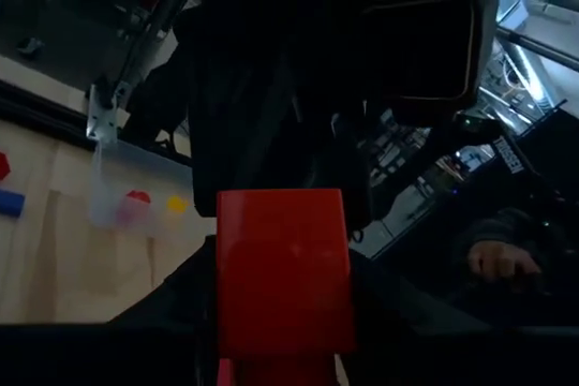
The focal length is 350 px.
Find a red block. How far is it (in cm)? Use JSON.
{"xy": [284, 305], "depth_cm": 8.0}
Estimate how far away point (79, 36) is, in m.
2.86
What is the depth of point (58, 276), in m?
0.38
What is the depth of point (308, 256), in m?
0.08
